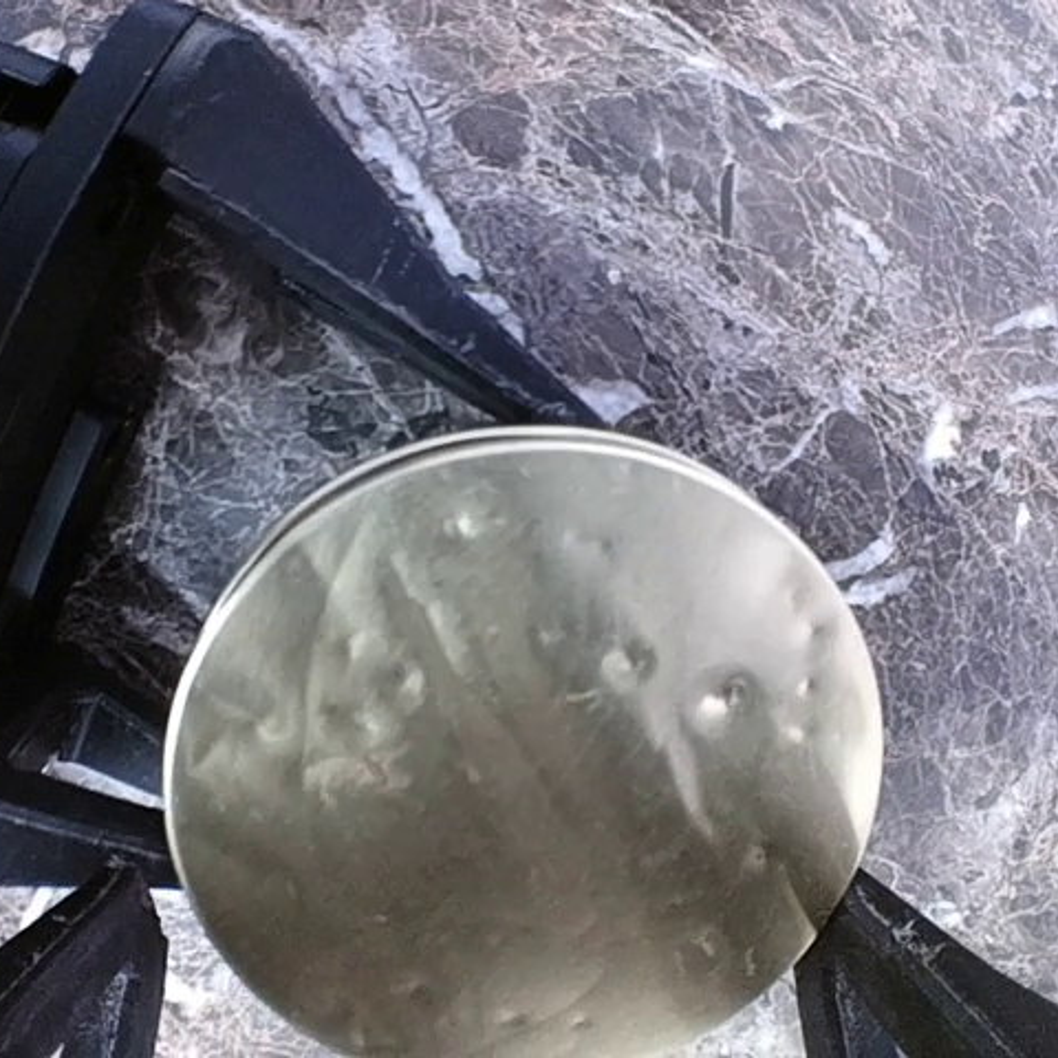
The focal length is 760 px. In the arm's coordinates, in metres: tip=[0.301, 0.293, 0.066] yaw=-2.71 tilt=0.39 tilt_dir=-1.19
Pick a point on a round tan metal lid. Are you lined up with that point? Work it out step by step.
Round tan metal lid: pixel (523, 770)
Spot straight below the gripper: (477, 914)
Offset right in the image ≈ 0.005 m
Offset up in the image ≈ 0.027 m
Image right, in the arm's axes = (cos(yaw), sin(yaw)) = (cos(-2.71), sin(-2.71)) = (-0.908, -0.418)
Image up, in the arm's axes = (-sin(yaw), cos(yaw)) = (0.418, -0.908)
Move = offset right * image right + offset up * image up = 0.005 * (-0.908, -0.418) + 0.027 * (0.418, -0.908) = (0.007, -0.027) m
New position = tip + move = (0.301, 0.293) + (0.007, -0.027) = (0.308, 0.266) m
Length of the move = sqrt(0.007^2 + (-0.027)^2) = 0.028 m
Lined up (within 0.02 m)? 0.028 >= 0.02, so no
